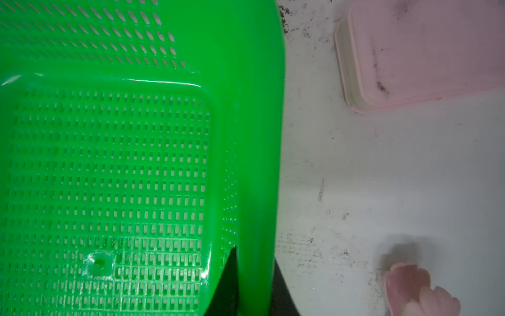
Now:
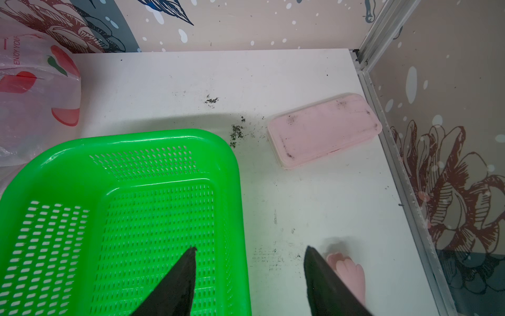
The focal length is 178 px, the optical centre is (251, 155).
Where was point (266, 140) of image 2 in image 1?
[330, 48]
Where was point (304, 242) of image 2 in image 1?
[358, 236]
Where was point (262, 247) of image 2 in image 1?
[293, 232]
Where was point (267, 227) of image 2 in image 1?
[305, 205]
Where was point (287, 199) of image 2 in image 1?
[346, 165]
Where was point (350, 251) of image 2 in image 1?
[423, 257]
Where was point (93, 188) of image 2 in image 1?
out of view
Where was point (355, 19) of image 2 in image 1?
out of view
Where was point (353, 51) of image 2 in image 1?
out of view
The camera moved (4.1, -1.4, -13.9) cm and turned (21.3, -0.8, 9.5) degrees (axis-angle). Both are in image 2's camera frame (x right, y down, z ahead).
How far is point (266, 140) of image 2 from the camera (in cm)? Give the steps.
Match in image 1: (330, 48)
Lens distortion: small, but non-square pixels can throw off triangulation
Estimated depth ≈ 34.3 cm
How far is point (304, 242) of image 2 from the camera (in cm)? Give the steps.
Match in image 1: (358, 236)
Lens distortion: small, but non-square pixels can throw off triangulation
Estimated depth ≈ 27.7 cm
